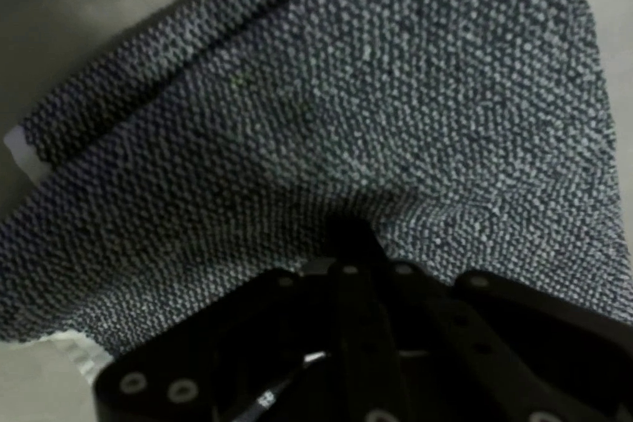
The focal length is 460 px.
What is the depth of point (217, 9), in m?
0.143
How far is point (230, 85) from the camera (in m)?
0.145
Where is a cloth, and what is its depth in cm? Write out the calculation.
Position in the image: (386, 95)
Edges: (42, 179), (613, 134)
Apparent size = sqrt((613 - 42)^2 + (179 - 134)^2) = 573 px
Physical size ≈ 19.6 cm
Distance = focal length * physical size / apparent size = 460 * 19.6 / 573 = 15.7 cm
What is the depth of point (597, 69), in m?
0.151
